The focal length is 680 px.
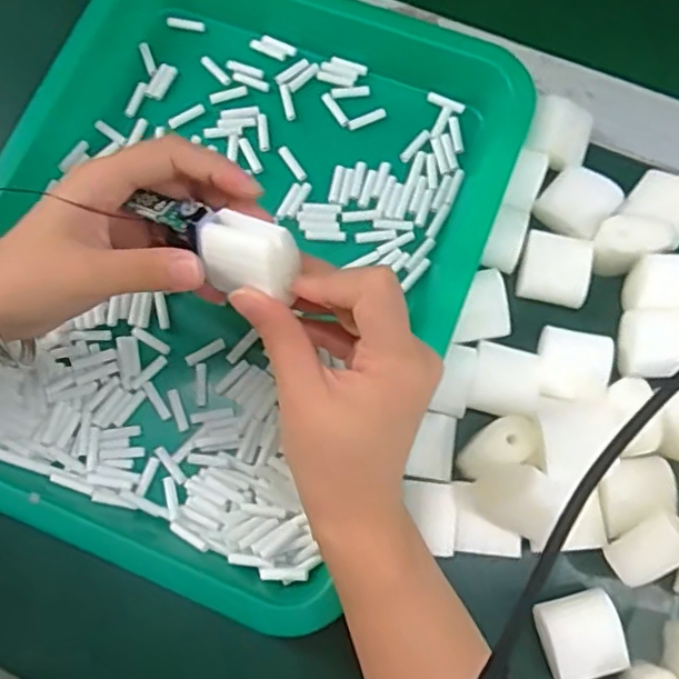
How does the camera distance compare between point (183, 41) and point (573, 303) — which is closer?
point (573, 303)

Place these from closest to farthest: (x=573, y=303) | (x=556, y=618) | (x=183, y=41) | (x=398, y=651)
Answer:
(x=398, y=651)
(x=556, y=618)
(x=573, y=303)
(x=183, y=41)

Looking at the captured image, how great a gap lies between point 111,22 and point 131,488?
27.0 centimetres

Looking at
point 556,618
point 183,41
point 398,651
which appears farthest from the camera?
point 183,41

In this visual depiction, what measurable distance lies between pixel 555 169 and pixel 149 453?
0.270 m

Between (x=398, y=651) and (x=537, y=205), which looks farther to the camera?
(x=537, y=205)

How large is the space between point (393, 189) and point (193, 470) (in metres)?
0.188

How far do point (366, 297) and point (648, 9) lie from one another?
2.955 feet

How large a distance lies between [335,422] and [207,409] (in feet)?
0.378

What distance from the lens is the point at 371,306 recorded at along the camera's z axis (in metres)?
0.243

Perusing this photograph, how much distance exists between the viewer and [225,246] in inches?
10.25

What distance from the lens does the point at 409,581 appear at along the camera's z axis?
260 millimetres

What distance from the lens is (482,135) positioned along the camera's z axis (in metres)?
0.387

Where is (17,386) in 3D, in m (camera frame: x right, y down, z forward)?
(-0.167, 0.024, 0.343)

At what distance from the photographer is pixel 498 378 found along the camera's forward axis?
13.57 inches

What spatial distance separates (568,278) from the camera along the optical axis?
35.8 centimetres

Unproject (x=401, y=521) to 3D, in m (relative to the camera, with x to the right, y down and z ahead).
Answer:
(0.024, 0.069, 0.260)

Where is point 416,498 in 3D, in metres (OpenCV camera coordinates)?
(0.036, 0.075, 0.324)

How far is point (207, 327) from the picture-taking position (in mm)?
361

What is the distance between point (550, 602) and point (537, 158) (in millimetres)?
228

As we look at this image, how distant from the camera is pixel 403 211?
378 millimetres

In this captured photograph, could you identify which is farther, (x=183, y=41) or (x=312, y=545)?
(x=183, y=41)

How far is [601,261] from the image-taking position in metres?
0.361
